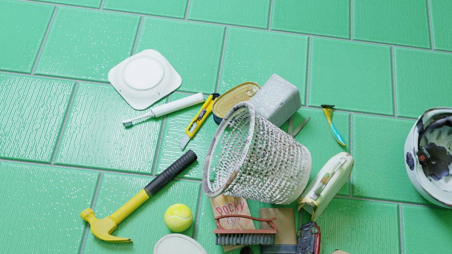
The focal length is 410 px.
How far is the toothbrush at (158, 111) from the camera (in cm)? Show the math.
Edge pixels: (122, 123), (203, 96)
Real size across the view ≈ 22.6 cm
Apparent size = √((203 − 122)² + (123 − 96)²) = 85 px
Depth = focal length × real size ÷ apparent size = 410 × 22.6 ÷ 85 = 109.0 cm
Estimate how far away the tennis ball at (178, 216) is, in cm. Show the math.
Edge pixels: (178, 203), (178, 232)
Real size across the view ≈ 6.8 cm
Apparent size = 232 − 203 = 29 px
Depth = focal length × real size ÷ apparent size = 410 × 6.8 ÷ 29 = 96.1 cm
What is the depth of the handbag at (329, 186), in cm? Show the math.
Edge pixels: (349, 154), (306, 211)
Real size across the view ≈ 16.6 cm
Apparent size = √((349 − 306)² + (211 − 154)²) = 71 px
Depth = focal length × real size ÷ apparent size = 410 × 16.6 ÷ 71 = 95.9 cm
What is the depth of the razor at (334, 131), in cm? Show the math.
Edge pixels: (327, 104), (343, 146)
Real size across the view ≈ 12.1 cm
Apparent size = √((343 − 327)² + (146 − 104)²) = 45 px
Depth = focal length × real size ÷ apparent size = 410 × 12.1 ÷ 45 = 110.2 cm
